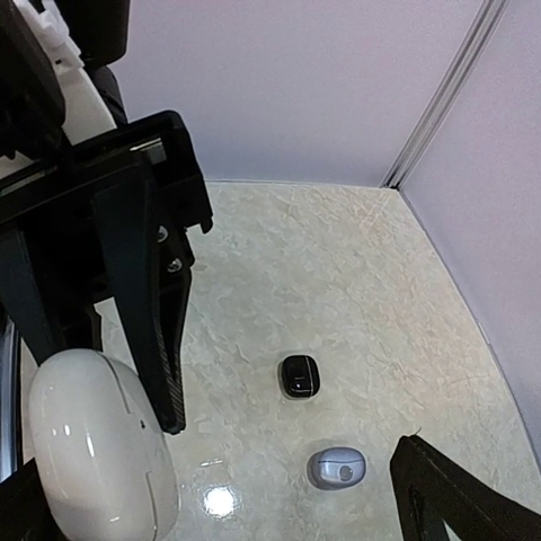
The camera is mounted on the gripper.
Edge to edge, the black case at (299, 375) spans 0.049 m.
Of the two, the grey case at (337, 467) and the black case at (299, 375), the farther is the black case.
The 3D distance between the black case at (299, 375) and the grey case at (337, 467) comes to 0.118 m.
